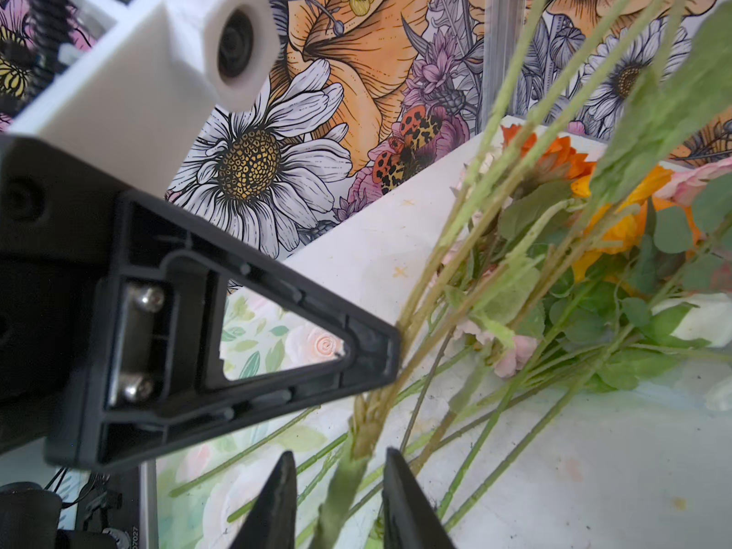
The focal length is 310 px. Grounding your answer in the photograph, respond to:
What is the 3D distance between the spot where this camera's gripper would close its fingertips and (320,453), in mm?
232

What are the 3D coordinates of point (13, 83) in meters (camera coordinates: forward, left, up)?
(0.286, 0.352, 0.179)

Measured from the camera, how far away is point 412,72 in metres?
0.503

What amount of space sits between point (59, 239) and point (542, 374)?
0.331 meters

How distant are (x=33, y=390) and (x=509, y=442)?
303mm

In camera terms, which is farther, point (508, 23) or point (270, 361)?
point (508, 23)

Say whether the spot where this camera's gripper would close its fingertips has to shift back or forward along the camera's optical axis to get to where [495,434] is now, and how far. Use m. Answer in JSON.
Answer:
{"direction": "forward", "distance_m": 0.180}

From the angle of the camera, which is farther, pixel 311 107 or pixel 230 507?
pixel 311 107

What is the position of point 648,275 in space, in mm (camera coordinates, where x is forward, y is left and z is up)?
(264, -221, -1)

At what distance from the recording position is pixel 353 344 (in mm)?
84

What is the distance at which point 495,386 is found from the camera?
296mm

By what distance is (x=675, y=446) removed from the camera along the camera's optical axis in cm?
24.3

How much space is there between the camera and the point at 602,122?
1.629 feet

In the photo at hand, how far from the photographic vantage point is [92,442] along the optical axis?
0.211 ft

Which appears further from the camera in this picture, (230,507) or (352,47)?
(352,47)

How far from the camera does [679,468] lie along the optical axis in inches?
9.24

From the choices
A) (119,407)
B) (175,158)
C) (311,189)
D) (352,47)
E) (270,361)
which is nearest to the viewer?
(119,407)

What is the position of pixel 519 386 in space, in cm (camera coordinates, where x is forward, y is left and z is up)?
(28.5, -13.7, -9.5)

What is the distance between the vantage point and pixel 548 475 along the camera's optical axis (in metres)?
0.246

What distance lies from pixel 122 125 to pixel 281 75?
38.2 centimetres

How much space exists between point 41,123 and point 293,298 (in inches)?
2.85

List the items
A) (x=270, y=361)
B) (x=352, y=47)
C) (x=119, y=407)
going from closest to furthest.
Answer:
(x=119, y=407) → (x=270, y=361) → (x=352, y=47)

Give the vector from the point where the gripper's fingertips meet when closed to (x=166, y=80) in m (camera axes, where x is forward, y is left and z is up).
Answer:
(0.000, 0.051, 0.110)

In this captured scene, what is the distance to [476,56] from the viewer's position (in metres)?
0.551

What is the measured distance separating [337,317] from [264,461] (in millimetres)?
288

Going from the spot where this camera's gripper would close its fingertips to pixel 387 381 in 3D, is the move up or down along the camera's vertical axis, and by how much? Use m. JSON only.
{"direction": "up", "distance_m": 0.027}

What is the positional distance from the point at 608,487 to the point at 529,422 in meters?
0.060
